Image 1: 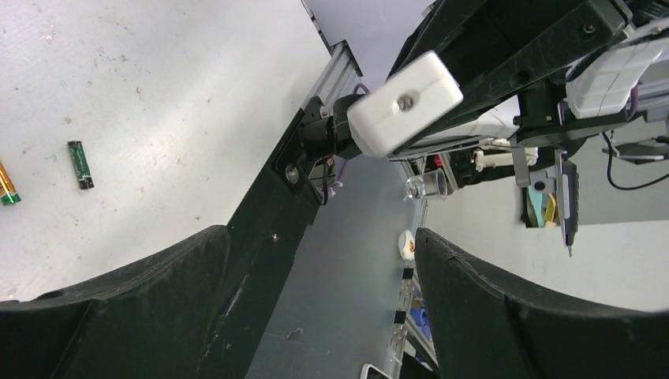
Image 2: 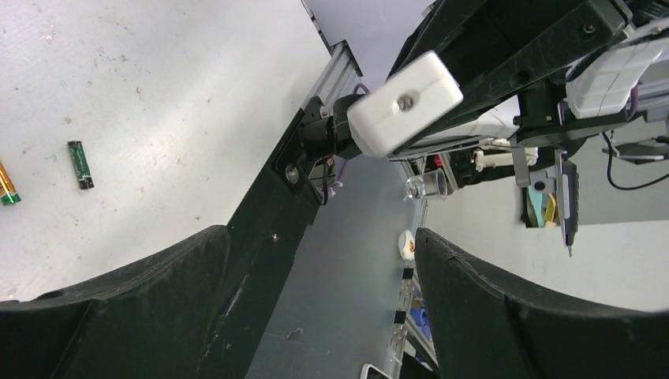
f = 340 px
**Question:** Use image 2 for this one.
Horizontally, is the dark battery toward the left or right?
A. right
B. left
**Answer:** B

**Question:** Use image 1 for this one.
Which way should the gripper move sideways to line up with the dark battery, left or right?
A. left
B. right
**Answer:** A

